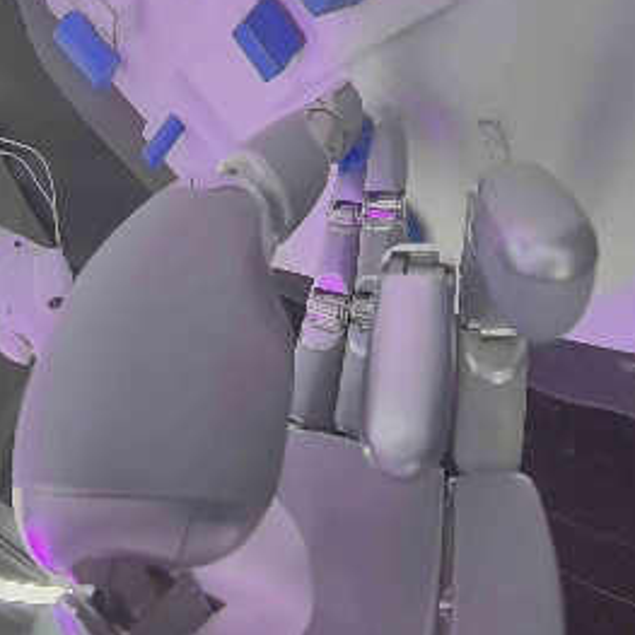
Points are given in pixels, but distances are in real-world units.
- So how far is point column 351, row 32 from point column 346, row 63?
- approximately 0.7 in
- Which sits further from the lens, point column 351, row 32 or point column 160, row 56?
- point column 160, row 56
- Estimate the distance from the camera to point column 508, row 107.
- approximately 3.6 in
